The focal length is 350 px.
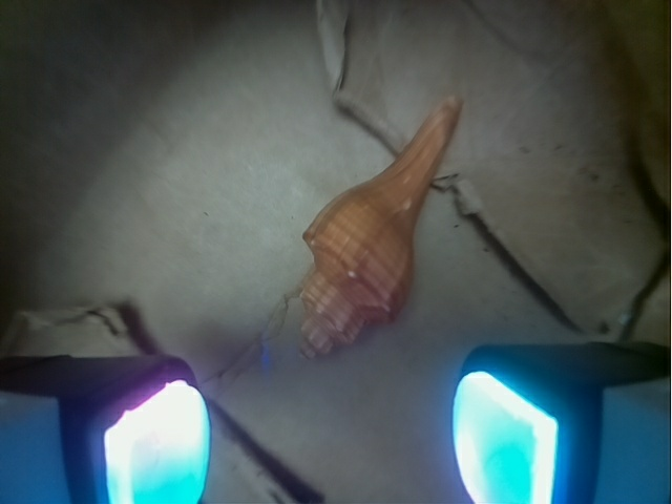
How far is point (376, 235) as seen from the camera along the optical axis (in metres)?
0.089

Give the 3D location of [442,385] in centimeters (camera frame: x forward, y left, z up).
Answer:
(10.7, -3.9, -4.0)

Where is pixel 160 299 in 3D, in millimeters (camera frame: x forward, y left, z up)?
(114, 53, -14)

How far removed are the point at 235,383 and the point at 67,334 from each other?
2.43 inches

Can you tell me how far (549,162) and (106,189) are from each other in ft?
0.475

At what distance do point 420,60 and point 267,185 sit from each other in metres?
0.063

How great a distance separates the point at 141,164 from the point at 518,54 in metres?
0.127

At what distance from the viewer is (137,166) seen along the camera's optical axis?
0.110m

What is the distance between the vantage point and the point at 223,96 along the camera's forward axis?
4.27 inches

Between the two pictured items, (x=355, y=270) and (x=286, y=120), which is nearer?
(x=355, y=270)

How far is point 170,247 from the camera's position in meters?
0.114

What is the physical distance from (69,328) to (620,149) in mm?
197

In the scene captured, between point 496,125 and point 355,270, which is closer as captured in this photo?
point 355,270

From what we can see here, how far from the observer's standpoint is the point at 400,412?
0.352 ft

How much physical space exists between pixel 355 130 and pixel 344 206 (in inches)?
1.23

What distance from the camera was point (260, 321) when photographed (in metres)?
0.111

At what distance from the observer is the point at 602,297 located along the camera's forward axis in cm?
10.6

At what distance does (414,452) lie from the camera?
0.106m

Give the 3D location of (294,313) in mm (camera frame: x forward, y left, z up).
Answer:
(111, 8, -18)

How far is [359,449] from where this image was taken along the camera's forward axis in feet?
0.351
